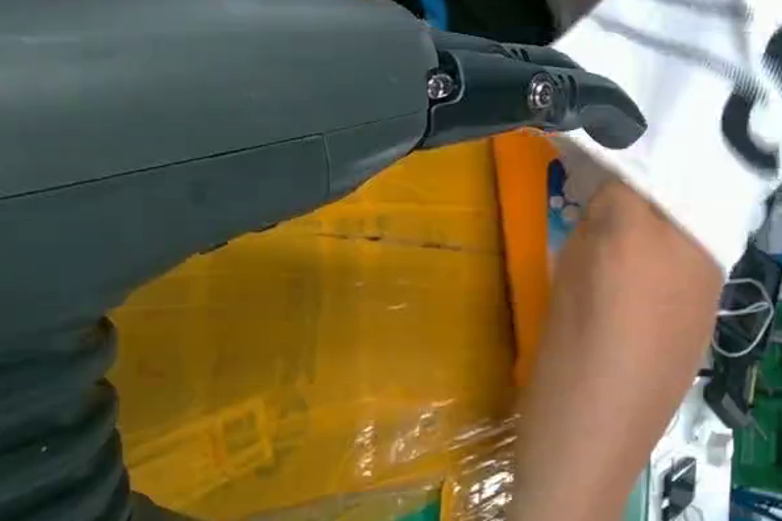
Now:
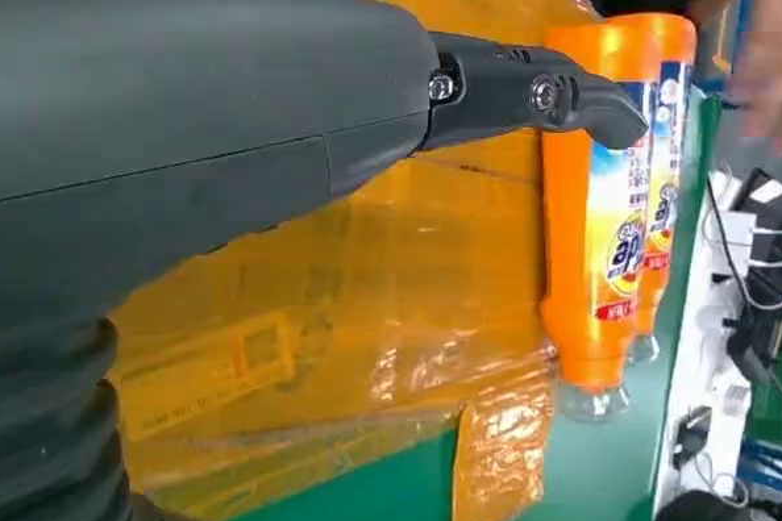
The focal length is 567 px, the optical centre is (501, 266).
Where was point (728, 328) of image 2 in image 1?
[703, 377]
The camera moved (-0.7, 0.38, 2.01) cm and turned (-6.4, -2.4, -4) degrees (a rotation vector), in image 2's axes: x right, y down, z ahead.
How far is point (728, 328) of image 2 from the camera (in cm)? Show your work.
Match in image 1: (703, 377)
Lens distortion: small
Corrected for the turn = (703, 377) rotated by (6.4, 2.4, 4) degrees = (720, 328)
Parallax in x = 720 - 728 = -8 px, too small to triangulate
Depth ≈ 95.1 cm
